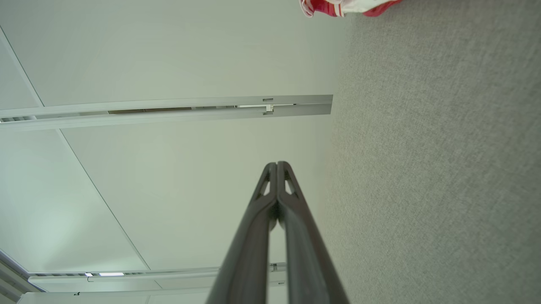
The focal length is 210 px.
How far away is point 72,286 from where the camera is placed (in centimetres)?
135.9

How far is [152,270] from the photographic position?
1.269 meters

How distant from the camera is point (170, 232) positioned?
1.078 m

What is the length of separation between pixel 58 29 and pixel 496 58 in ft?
3.007

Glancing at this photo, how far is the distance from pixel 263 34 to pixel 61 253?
1.602 meters

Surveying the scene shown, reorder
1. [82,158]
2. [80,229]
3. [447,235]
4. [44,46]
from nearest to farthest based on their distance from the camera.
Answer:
[447,235] < [44,46] < [82,158] < [80,229]

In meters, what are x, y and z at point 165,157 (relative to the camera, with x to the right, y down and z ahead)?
(-0.414, 0.022, 0.825)

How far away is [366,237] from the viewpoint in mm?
267

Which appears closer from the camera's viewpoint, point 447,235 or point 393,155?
point 447,235

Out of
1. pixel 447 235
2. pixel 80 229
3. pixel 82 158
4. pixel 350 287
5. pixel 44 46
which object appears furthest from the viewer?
pixel 80 229

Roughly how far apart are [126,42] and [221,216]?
79.2 centimetres

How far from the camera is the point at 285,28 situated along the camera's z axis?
1.943ft

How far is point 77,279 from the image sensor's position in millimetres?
1306

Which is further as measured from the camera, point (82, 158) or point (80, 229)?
point (80, 229)

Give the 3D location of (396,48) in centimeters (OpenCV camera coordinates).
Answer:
(12.2, -10.0, 19.8)

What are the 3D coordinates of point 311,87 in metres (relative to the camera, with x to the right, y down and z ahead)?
(0.139, -0.213, 0.692)

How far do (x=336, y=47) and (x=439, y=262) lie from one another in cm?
61.8

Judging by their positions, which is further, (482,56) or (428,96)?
(428,96)

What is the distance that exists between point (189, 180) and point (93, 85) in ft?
1.557

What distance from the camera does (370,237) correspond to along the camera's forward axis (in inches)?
10.17

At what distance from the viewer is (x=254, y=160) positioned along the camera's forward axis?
85.1cm

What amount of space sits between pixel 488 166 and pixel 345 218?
236 mm

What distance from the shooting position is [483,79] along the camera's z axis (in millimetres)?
120
